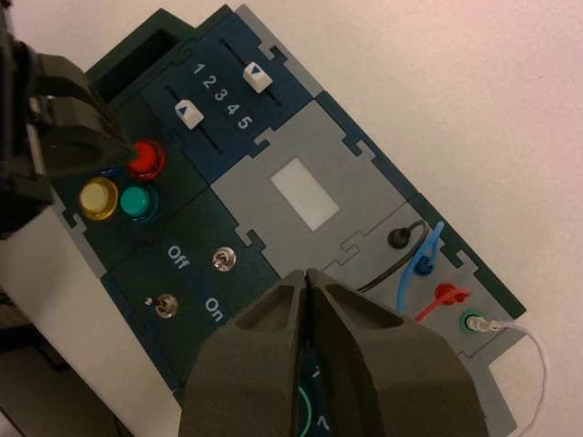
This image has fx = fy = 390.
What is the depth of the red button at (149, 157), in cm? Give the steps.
Real size ≈ 3.1 cm
Edge pixels: (144, 180), (153, 141)
Apparent size = √((153 - 144)² + (180 - 141)²) = 40 px
Distance from the camera = focal length · real size / apparent size = 390 · 3.1 / 40 = 30.2 cm
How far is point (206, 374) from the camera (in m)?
0.07
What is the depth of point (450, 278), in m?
0.25
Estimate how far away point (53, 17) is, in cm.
44.4
